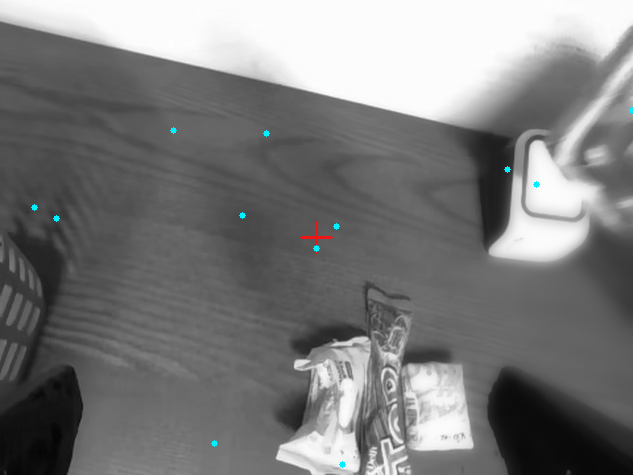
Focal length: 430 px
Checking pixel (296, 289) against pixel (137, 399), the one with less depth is pixel (137, 399).
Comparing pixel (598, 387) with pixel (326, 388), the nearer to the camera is pixel (326, 388).
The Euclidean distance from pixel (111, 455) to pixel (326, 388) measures 192 millimetres.
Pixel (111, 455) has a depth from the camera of 350 millimetres.
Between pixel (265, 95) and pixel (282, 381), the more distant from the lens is pixel (265, 95).
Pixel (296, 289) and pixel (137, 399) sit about 179 millimetres from each other.
